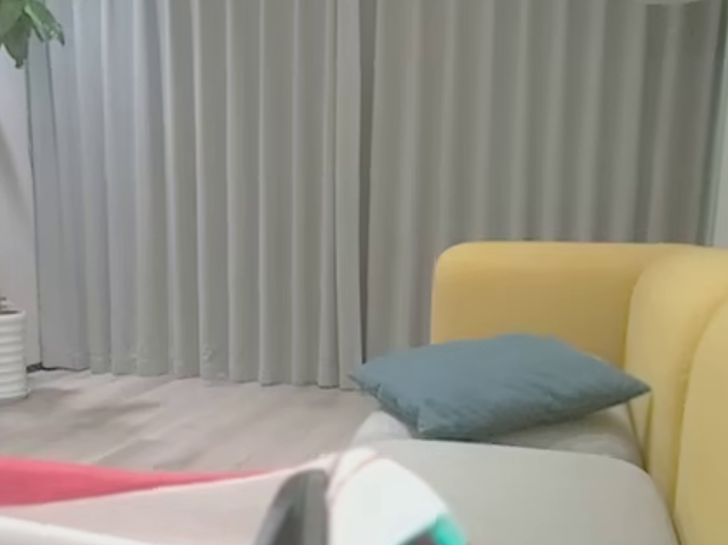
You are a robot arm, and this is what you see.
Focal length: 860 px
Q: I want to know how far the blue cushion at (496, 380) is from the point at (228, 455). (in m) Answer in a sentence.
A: Between the blue cushion at (496, 380) and the point at (228, 455), the distance is 1.29 m.
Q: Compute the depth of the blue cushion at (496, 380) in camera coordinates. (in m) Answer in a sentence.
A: From the look of it, the blue cushion at (496, 380) is 1.69 m from the camera.
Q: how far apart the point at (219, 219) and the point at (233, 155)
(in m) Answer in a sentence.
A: Between the point at (219, 219) and the point at (233, 155), the distance is 0.29 m.
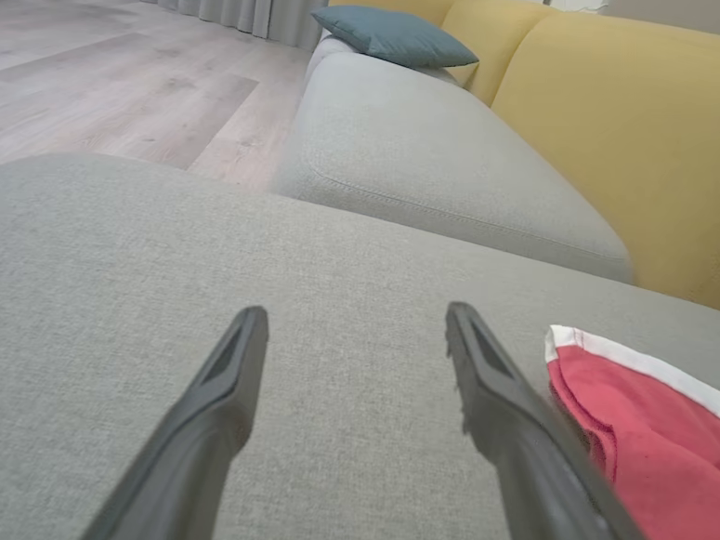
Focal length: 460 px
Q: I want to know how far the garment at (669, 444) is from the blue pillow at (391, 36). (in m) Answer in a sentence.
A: Between the garment at (669, 444) and the blue pillow at (391, 36), the distance is 1.63 m.
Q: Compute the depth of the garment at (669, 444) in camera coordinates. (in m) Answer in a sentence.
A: From the look of it, the garment at (669, 444) is 0.20 m from the camera.
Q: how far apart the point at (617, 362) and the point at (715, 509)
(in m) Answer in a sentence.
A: Between the point at (617, 362) and the point at (715, 509), the distance is 0.09 m.
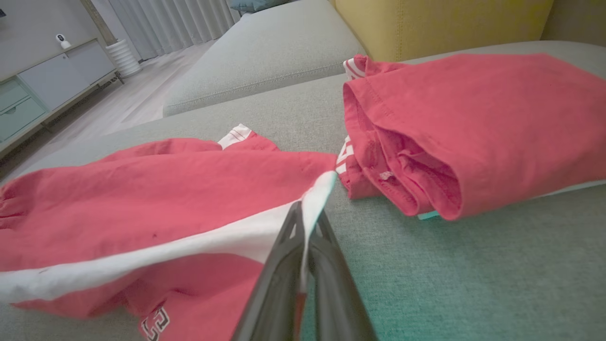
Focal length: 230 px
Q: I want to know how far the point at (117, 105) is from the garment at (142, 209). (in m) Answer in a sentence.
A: Between the point at (117, 105) and the garment at (142, 209), the distance is 2.52 m.
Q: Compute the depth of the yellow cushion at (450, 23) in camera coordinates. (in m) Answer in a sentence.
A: From the look of it, the yellow cushion at (450, 23) is 0.41 m from the camera.
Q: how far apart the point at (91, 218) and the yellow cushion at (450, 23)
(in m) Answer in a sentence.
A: Between the point at (91, 218) and the yellow cushion at (450, 23), the distance is 0.58 m.
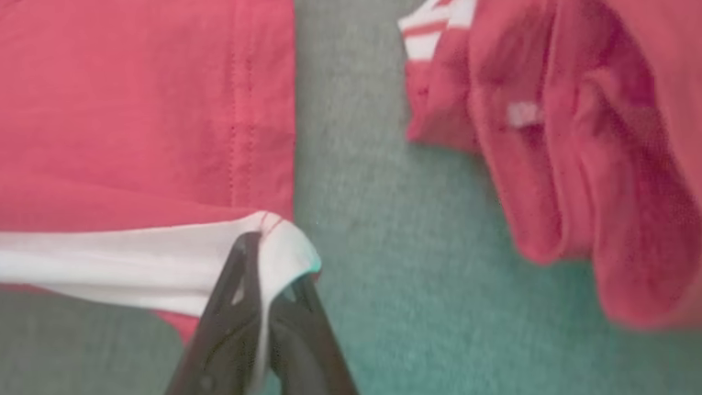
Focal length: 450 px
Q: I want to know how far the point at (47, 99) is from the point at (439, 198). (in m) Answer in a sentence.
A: Between the point at (47, 99) and the point at (439, 198), the distance is 0.14 m.
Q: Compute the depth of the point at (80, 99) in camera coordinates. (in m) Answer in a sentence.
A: From the look of it, the point at (80, 99) is 0.14 m from the camera.
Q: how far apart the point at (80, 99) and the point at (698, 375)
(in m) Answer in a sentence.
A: Between the point at (80, 99) and the point at (698, 375), the distance is 0.20 m.
